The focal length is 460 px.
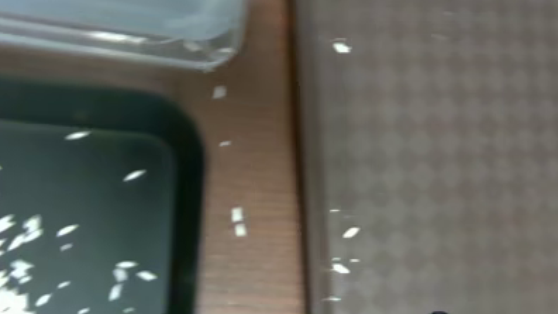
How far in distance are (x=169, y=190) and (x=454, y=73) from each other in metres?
0.168

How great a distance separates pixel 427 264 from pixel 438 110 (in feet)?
0.276

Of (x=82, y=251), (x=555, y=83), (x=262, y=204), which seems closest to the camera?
(x=82, y=251)

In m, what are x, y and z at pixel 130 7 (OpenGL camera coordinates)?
(-0.064, 0.065, -0.204)

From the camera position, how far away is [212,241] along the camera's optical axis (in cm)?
21.3

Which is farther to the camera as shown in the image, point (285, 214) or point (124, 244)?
point (285, 214)

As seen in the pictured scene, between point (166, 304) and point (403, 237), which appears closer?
point (166, 304)

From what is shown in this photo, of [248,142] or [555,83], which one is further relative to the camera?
[555,83]

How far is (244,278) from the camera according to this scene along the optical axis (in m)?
0.215

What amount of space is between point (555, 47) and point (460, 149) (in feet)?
0.324

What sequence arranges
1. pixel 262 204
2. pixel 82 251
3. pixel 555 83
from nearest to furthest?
pixel 82 251 → pixel 262 204 → pixel 555 83

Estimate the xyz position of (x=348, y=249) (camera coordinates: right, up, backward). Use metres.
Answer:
(0.035, -0.047, -0.228)

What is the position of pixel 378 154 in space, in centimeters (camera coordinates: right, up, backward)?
(5.2, 0.1, -23.8)

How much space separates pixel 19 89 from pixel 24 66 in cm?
1.6

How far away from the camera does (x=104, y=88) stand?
200 millimetres

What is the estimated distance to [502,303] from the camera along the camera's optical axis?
246 mm

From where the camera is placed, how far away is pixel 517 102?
26.5 centimetres

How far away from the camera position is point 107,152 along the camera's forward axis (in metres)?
0.204

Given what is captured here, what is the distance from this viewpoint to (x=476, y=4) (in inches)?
10.45

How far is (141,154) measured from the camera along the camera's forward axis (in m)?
0.208

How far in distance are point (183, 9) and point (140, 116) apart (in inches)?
1.98

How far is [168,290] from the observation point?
8.01 inches

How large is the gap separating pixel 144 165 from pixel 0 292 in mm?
76
